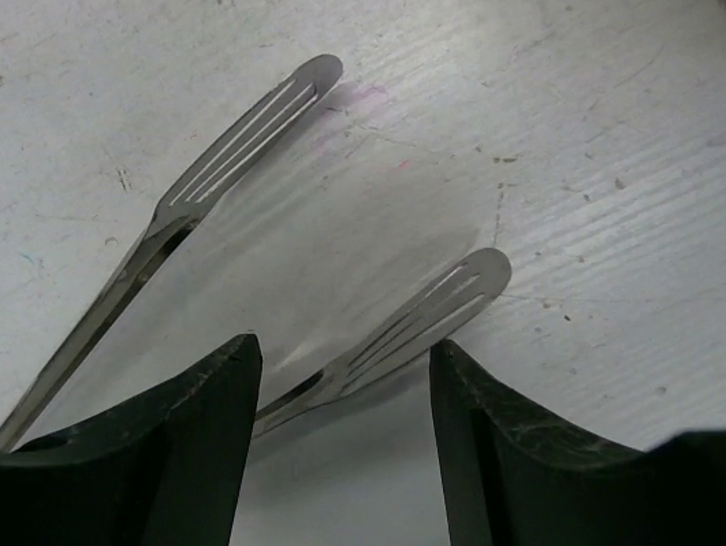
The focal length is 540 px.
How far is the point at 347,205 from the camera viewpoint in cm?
15.9

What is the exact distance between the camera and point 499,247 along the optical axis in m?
0.159

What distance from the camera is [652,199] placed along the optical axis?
0.505ft

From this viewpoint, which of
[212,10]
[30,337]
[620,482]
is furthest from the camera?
[30,337]

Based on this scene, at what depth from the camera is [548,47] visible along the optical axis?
0.484 feet

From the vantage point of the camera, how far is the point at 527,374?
0.166 m

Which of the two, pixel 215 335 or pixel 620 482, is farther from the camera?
pixel 215 335

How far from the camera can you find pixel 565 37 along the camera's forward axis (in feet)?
0.481

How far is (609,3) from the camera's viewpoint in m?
0.144

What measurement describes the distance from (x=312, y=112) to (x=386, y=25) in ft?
0.102

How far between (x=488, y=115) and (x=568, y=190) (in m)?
0.031

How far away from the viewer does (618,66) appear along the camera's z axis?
14.7cm

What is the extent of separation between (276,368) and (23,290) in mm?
85

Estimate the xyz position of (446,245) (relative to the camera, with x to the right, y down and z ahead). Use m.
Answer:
(0.025, -0.008, 0.160)

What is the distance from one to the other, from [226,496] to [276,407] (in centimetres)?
6.2

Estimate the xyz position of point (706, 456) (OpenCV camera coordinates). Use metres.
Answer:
(0.021, 0.011, 0.033)

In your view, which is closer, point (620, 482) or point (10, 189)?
point (620, 482)

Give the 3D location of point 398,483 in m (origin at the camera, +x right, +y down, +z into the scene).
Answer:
(0.012, 0.070, 0.176)

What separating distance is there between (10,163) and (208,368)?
102mm

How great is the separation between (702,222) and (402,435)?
11.0 centimetres

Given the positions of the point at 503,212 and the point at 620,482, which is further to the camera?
the point at 503,212

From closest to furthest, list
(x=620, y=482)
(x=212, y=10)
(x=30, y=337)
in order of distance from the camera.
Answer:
(x=620, y=482) → (x=212, y=10) → (x=30, y=337)

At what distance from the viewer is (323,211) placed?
160 millimetres
